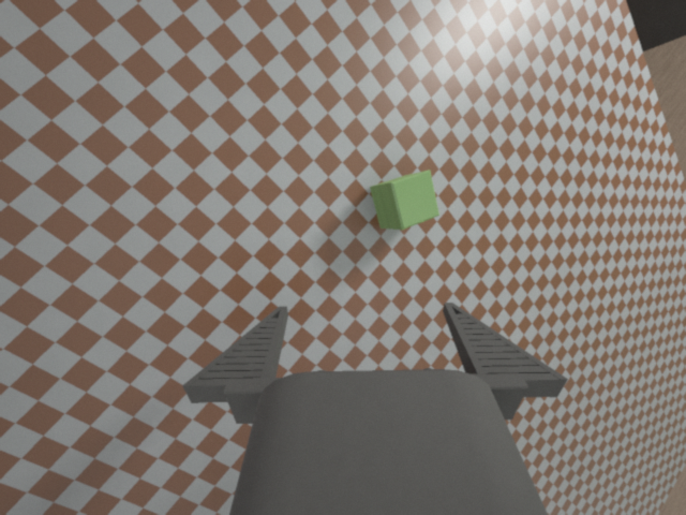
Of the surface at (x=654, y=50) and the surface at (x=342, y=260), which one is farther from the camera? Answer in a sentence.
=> The surface at (x=654, y=50) is further.
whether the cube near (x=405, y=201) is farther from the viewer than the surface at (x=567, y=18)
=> no
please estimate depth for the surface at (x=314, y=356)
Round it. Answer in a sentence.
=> It's about 20 centimeters away.
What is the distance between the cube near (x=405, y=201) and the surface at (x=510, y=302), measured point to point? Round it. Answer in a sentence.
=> It comes to 16 centimeters.
